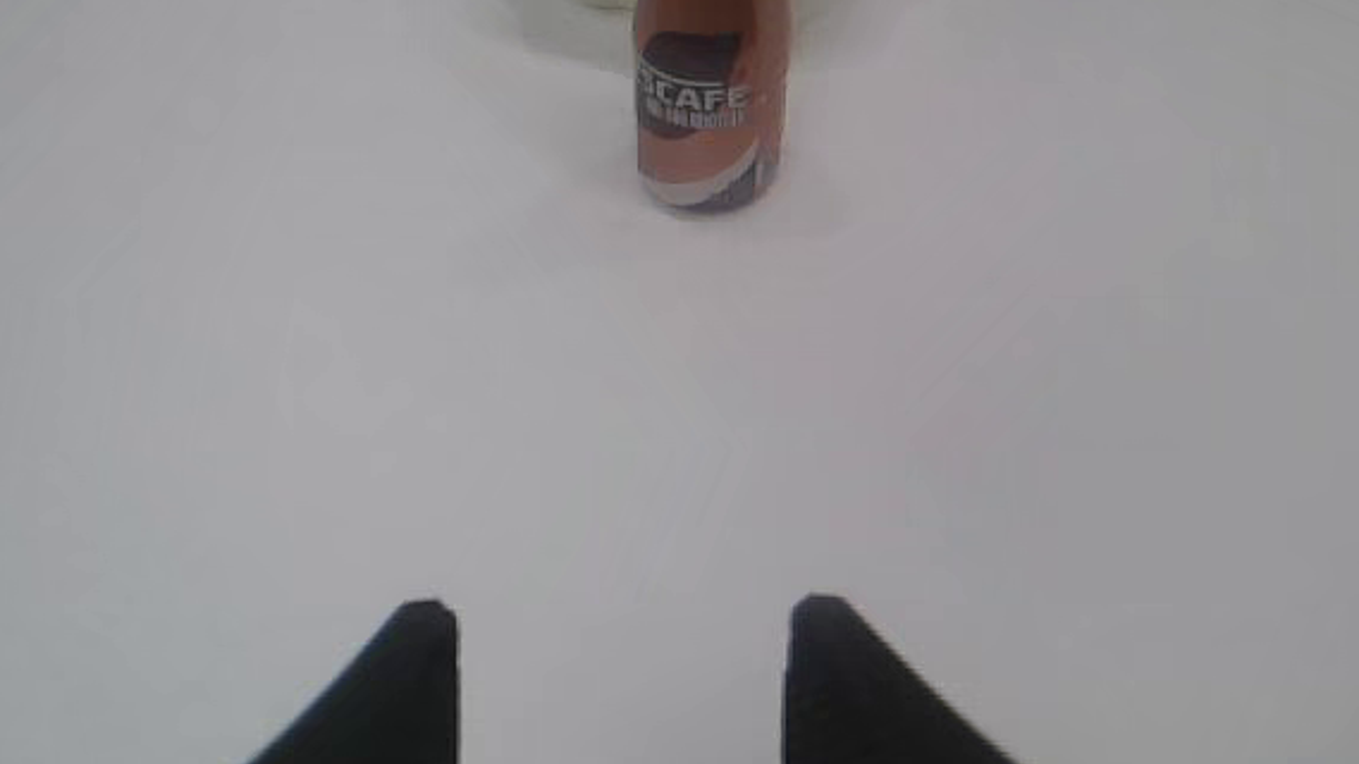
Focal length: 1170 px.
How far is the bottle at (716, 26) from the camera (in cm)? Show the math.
Actual size ~ 5.4 cm
Opposite edges: (636, 26), (789, 26)
Apparent size = 789 - 636 = 153 px
Depth = focal length * actual size / apparent size = 1170 * 5.4 / 153 = 41.3 cm
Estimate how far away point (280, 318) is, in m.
0.452
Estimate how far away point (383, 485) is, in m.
0.404
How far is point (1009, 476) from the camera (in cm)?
39.3
